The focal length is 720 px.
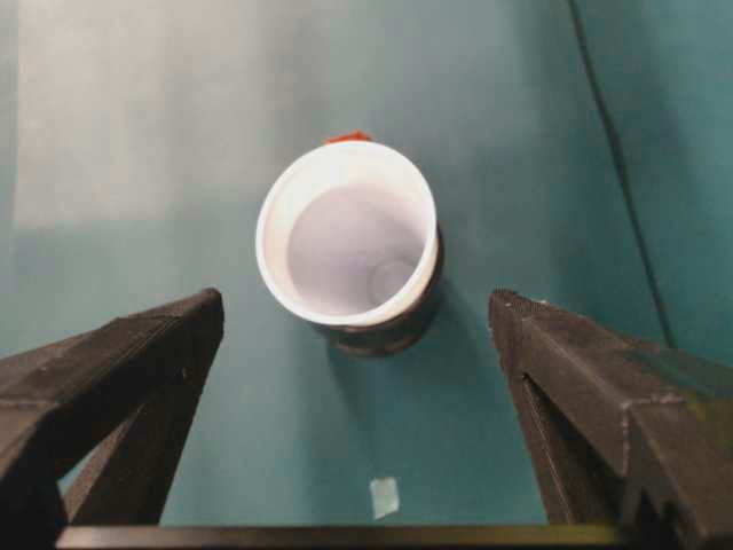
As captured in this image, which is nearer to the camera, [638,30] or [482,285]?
[482,285]

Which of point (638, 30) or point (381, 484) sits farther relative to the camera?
point (638, 30)

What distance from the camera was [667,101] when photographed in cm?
39.5

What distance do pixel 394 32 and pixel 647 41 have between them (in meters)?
0.15

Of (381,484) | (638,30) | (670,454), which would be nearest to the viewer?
(670,454)

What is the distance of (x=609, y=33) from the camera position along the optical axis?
0.41 meters

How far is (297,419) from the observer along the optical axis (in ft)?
1.18

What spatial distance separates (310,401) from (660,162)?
22.6 centimetres

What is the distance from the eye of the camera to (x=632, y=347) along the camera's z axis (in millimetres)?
86

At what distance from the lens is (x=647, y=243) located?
37.2 centimetres

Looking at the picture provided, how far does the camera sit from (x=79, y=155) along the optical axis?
0.42m

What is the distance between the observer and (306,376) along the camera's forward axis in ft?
1.20

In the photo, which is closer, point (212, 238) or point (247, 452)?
point (247, 452)

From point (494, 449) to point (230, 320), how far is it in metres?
0.15

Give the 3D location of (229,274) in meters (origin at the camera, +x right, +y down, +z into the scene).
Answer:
(-0.081, -0.018, 0.386)

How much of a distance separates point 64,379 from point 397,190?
0.25 metres

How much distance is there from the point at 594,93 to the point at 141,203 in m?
0.26

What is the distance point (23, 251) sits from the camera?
400mm

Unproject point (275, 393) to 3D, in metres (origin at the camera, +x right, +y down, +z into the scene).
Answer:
(-0.053, 0.043, 0.364)

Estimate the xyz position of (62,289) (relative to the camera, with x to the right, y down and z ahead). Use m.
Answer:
(-0.175, -0.011, 0.391)

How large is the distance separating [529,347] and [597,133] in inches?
12.79

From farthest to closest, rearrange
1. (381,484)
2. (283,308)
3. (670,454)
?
(283,308)
(381,484)
(670,454)

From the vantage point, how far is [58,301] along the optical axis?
0.39m
